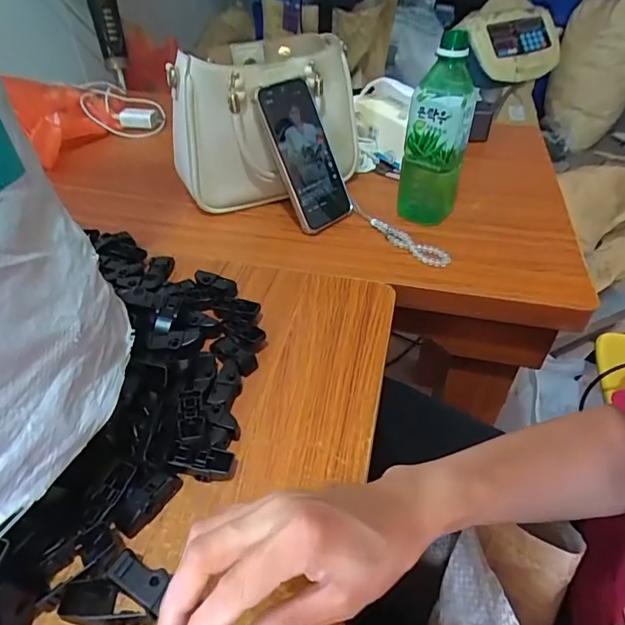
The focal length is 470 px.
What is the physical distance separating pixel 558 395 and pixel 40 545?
0.93 m

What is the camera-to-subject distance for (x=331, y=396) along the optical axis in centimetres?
38.4

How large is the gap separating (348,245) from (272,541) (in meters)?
0.38

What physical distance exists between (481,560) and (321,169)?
1.401ft

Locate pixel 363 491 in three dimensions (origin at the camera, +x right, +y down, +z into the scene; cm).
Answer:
(2.8, 9.7, 25.4)

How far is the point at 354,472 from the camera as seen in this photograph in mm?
335

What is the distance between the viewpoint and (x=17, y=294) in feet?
0.78

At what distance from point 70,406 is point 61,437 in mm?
18

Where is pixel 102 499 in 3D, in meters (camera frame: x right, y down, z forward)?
(-0.137, 0.122, 0.305)

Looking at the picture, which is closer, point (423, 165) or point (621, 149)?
point (423, 165)

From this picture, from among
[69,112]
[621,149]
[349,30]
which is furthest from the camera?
[621,149]

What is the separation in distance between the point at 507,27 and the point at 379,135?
0.54 metres

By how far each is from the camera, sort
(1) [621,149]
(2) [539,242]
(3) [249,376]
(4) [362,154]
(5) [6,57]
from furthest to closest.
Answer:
(1) [621,149] → (5) [6,57] → (4) [362,154] → (2) [539,242] → (3) [249,376]

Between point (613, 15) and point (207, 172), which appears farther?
point (613, 15)

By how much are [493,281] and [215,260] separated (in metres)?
0.30

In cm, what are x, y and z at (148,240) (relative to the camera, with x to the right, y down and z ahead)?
(-19.4, -8.5, 55.5)

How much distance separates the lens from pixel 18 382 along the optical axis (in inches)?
9.50

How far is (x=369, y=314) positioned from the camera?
0.46 metres

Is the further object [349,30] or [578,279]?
[349,30]

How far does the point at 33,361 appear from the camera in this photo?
249 mm

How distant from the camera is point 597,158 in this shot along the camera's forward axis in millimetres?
2000

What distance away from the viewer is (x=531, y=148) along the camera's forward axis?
27.98 inches

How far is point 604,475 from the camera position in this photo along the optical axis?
0.29 metres
